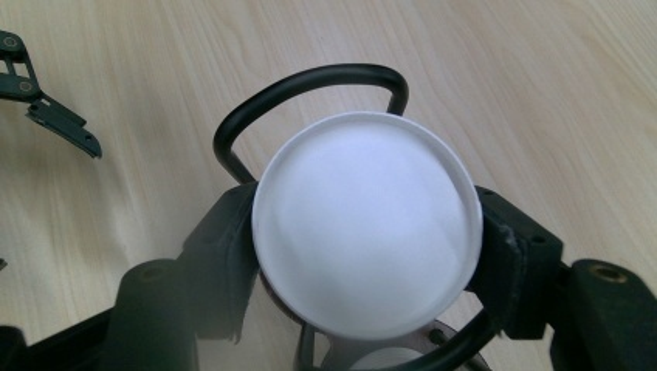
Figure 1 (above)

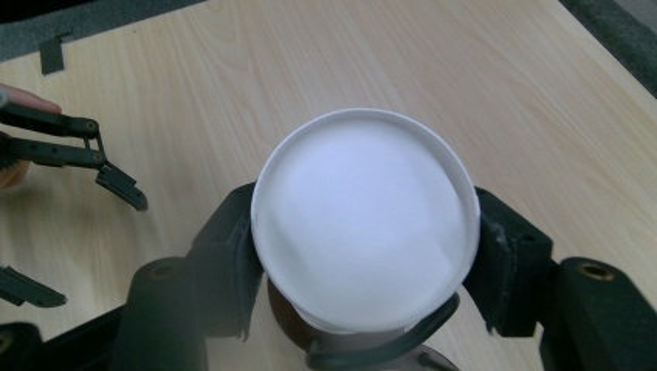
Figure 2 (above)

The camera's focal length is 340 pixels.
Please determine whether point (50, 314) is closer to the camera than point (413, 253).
no

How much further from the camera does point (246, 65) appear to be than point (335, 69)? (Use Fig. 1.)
144 mm

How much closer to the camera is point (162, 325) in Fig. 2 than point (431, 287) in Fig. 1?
24 mm

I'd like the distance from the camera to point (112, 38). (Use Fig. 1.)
254 mm

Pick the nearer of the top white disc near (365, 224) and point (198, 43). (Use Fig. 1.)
the top white disc near (365, 224)

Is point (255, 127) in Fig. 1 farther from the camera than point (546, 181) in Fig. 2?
no

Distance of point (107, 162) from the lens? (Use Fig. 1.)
232 mm

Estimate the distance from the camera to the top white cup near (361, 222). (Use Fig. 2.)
82 mm

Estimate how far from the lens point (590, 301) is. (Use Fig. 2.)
58 mm

